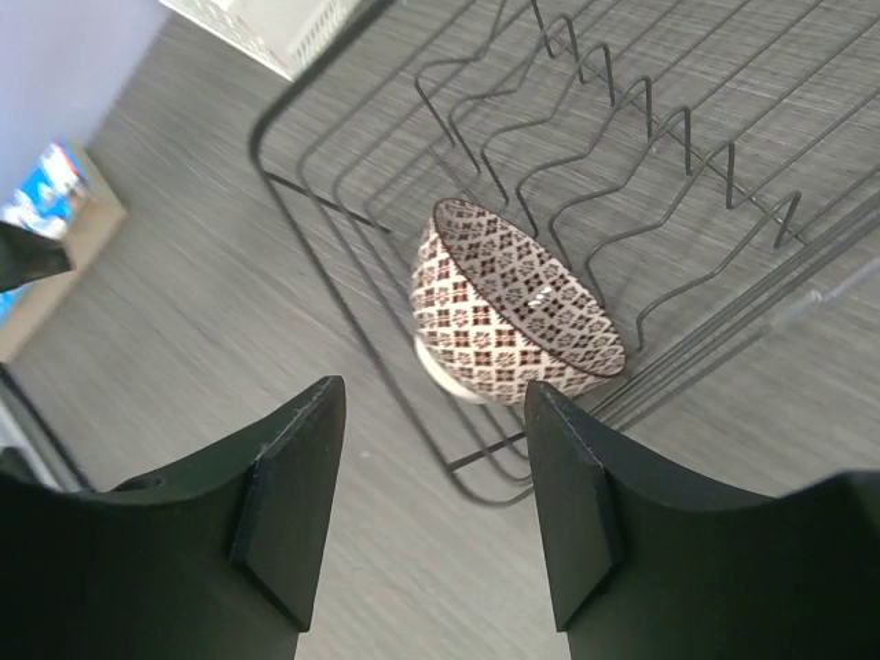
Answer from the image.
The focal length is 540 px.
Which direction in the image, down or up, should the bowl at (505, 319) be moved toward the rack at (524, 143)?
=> up
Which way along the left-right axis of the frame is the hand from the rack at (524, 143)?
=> left
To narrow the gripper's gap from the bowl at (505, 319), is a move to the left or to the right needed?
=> right
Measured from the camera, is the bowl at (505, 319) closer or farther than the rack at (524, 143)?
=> closer
